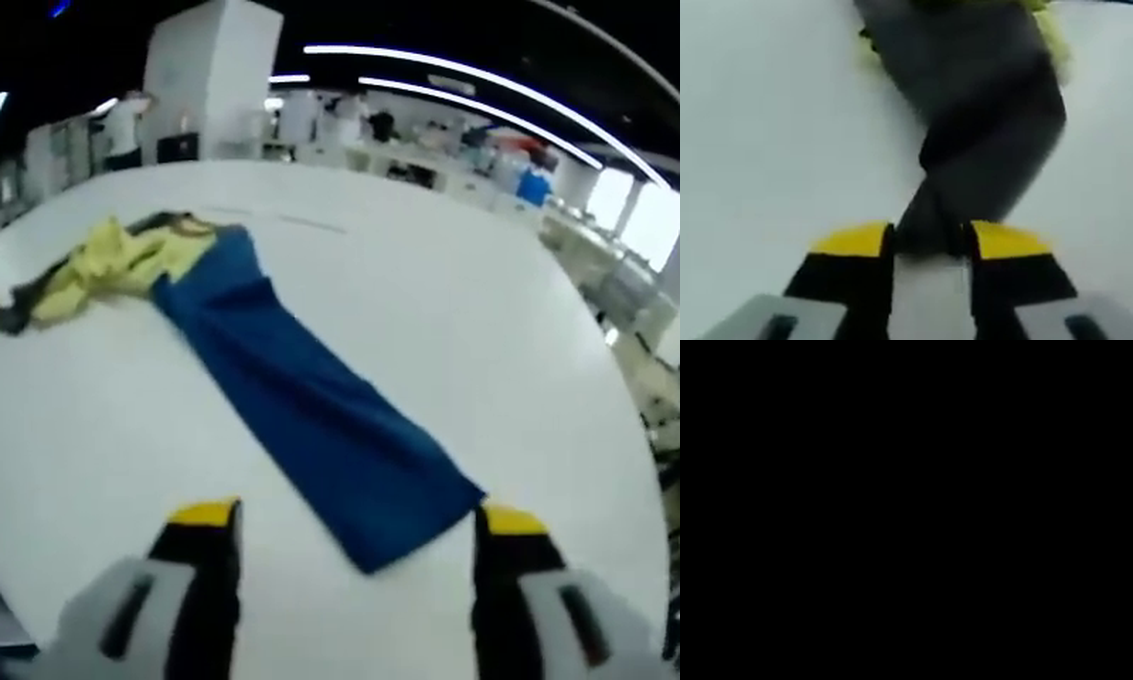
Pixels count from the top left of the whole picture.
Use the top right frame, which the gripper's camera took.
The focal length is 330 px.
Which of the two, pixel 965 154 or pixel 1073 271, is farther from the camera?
pixel 965 154

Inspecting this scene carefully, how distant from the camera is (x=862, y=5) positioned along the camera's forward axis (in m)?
0.24

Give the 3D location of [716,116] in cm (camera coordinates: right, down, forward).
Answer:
(-12.5, -2.7, 18.6)

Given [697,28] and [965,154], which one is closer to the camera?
[965,154]

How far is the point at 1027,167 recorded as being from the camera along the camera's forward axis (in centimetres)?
17.5

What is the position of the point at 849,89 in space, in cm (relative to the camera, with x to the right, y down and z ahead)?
(-3.8, -5.2, 20.7)

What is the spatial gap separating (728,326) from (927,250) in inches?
3.87

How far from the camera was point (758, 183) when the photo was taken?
162 mm

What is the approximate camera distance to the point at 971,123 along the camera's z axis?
16.9cm

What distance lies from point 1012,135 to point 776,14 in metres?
0.23

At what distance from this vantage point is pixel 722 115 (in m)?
0.19

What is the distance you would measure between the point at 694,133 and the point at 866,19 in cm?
15.4

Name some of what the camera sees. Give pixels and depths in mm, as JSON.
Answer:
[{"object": "multi-coloured cloth garment", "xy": [968, 58], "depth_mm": 186}]

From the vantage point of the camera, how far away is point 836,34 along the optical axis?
0.24m

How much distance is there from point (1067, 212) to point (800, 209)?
0.449 ft

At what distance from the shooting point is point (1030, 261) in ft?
0.31

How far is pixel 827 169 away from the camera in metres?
0.17

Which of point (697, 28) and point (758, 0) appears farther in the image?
point (758, 0)
